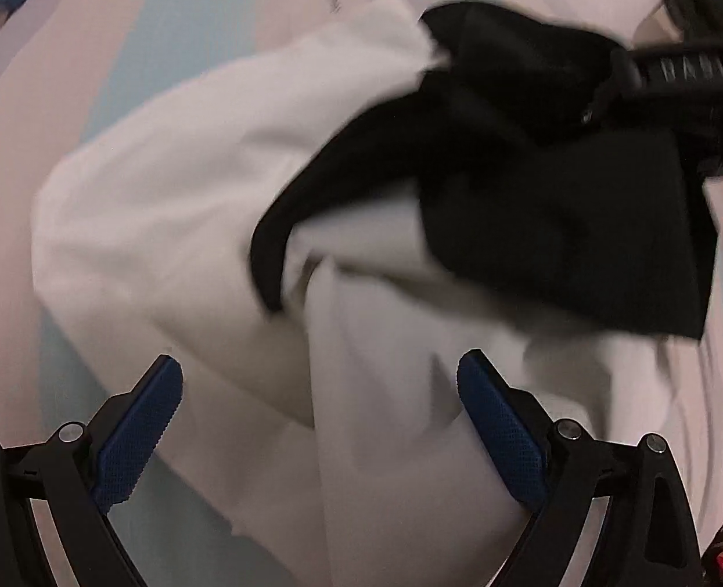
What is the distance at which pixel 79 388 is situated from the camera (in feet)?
0.512

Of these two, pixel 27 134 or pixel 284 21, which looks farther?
pixel 284 21

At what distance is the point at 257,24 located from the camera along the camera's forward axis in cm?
28.5

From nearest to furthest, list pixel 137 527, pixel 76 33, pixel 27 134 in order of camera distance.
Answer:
pixel 137 527, pixel 27 134, pixel 76 33

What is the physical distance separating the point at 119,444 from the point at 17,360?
0.180m

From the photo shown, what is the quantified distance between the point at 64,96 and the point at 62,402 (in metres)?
0.264

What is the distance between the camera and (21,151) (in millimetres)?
175

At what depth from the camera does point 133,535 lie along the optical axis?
5.45 inches

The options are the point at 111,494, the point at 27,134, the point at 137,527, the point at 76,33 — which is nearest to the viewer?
the point at 111,494

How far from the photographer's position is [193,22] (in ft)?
0.858

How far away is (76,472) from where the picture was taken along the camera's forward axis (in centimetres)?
4.6

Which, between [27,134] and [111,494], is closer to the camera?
[111,494]

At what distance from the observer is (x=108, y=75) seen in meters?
0.217

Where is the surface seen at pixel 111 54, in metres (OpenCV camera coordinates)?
(-0.236, -0.230, 0.224)

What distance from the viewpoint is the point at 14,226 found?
6.40 inches

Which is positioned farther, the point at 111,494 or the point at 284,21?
the point at 284,21

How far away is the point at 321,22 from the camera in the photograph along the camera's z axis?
1.029 feet

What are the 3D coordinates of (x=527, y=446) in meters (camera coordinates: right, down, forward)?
(0.038, 0.035, 0.069)

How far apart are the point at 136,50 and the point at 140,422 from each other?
1.144 ft

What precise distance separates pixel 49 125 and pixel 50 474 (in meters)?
0.304

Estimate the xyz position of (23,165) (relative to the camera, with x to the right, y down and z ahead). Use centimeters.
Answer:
(-26.5, -9.7, 17.4)

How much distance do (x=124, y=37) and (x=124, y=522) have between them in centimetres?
42.0

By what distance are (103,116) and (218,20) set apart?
171mm
